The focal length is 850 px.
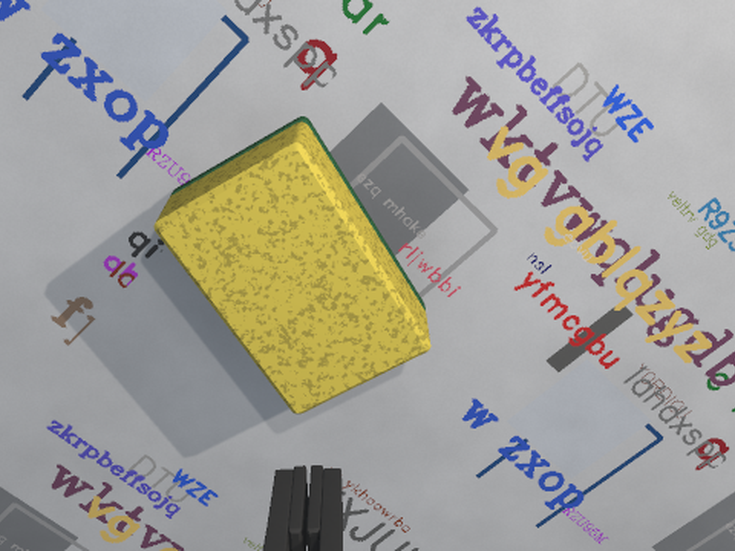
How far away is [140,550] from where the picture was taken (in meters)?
0.375

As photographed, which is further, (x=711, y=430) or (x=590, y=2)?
(x=711, y=430)

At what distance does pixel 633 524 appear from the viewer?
371mm

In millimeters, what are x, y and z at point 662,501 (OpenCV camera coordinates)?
(128, 98, 365)

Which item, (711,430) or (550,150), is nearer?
(550,150)

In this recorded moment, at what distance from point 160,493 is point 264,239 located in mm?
147

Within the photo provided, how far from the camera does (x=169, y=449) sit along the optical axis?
351 mm

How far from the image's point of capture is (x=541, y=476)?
359mm

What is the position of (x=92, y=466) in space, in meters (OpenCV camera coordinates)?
(-0.114, 0.079, 0.354)

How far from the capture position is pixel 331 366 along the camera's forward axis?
0.295m

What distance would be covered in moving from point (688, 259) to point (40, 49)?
23.9cm

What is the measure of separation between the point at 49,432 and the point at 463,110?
210mm

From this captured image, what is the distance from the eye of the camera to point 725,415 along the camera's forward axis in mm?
345

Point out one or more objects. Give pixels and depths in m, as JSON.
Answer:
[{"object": "sponge", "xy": [296, 267], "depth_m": 0.278}]

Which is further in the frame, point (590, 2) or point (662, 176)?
point (662, 176)

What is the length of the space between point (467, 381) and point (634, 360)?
6.6cm

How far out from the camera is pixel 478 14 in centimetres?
27.4

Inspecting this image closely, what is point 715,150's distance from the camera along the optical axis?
0.295 m
